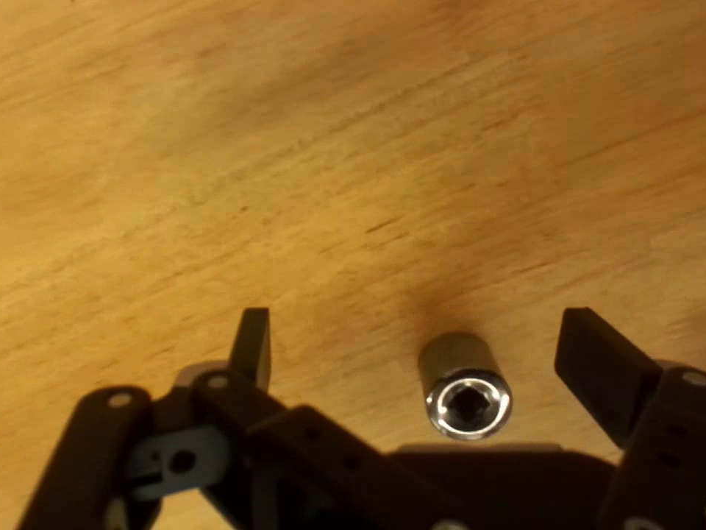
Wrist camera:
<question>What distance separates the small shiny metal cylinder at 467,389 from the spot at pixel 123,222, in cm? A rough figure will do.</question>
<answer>I'd say 13 cm.</answer>
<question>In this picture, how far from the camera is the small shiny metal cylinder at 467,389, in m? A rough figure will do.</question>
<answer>Estimated at 0.18 m.</answer>
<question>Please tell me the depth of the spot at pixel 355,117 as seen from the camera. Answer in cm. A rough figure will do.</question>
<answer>That's 17 cm.</answer>
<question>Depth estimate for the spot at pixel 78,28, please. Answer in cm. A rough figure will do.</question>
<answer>About 17 cm from the camera.</answer>
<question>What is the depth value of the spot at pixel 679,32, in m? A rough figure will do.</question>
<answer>0.16 m or so.</answer>
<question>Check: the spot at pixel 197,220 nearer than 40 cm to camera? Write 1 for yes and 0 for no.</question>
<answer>1</answer>
